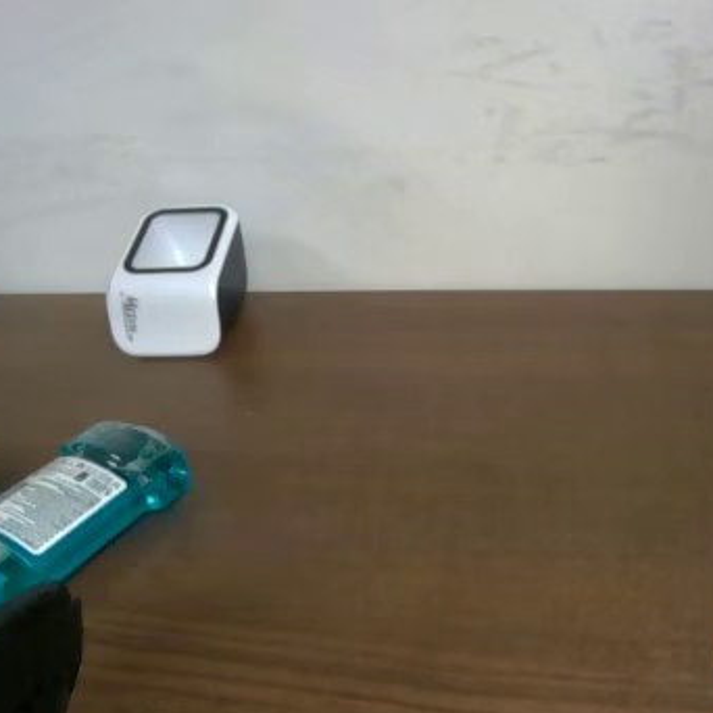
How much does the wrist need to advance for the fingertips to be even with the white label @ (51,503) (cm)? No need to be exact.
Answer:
20 cm
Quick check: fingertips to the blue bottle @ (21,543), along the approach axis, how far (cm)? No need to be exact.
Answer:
18 cm
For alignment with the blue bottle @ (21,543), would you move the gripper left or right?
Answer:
left
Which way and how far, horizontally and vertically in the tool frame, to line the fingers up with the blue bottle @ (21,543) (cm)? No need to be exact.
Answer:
left: 18 cm, down: 13 cm
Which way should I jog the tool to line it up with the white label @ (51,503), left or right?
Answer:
left
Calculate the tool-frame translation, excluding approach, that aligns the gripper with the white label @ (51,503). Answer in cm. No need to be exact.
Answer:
left: 17 cm, down: 13 cm
